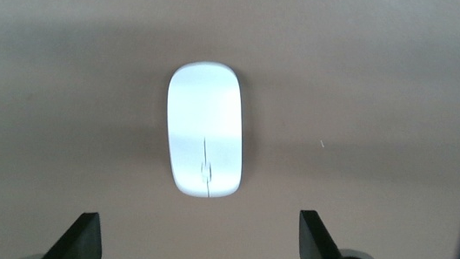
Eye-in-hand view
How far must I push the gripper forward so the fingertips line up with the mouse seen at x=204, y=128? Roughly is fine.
Roughly 11 cm.
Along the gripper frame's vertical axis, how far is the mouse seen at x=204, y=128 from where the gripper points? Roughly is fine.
Up: 2 cm.
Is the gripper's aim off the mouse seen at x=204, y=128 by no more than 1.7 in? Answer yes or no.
Yes.
